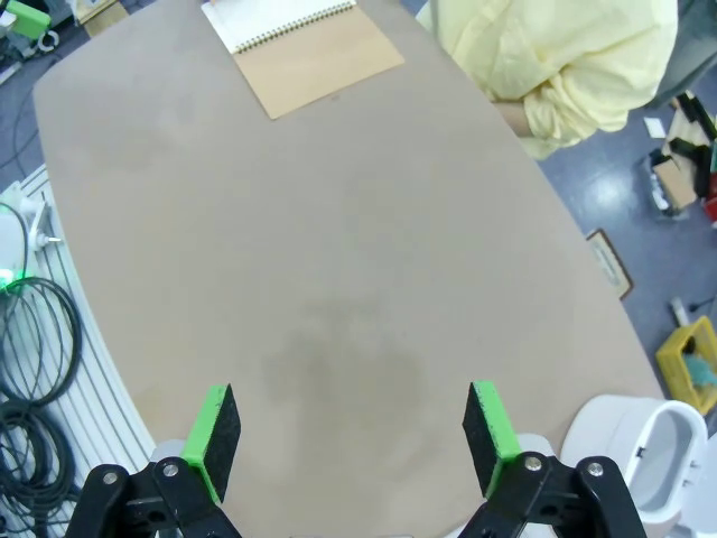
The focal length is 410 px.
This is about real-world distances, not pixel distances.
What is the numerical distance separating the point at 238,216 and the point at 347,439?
28.5 cm

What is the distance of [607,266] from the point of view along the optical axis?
4.076 feet

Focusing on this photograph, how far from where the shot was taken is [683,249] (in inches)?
60.11

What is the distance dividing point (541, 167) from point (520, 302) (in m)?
1.30

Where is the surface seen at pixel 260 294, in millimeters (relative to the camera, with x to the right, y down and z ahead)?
(-110, 18, 450)

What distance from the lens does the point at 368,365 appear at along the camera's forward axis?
0.44m

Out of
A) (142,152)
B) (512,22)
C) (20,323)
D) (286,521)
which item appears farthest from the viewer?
(20,323)

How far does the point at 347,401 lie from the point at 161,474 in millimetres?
363

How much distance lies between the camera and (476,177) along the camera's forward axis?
0.49m

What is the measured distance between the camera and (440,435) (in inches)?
17.09

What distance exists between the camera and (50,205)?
0.59 m

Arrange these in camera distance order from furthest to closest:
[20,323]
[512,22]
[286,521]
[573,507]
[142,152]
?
[20,323]
[512,22]
[142,152]
[286,521]
[573,507]

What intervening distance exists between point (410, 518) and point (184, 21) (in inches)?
30.28

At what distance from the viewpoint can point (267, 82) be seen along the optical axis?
498 mm

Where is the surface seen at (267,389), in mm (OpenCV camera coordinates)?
(-101, 123, 432)

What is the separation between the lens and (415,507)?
1.368ft

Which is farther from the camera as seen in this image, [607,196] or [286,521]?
[607,196]

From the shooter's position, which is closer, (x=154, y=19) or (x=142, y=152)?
(x=142, y=152)

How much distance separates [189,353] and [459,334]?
31.0cm

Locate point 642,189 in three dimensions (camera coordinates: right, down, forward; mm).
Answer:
(1335, -414, 1558)

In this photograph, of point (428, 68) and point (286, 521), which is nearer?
point (286, 521)

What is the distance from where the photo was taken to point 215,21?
1.684ft

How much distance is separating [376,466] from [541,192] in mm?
400
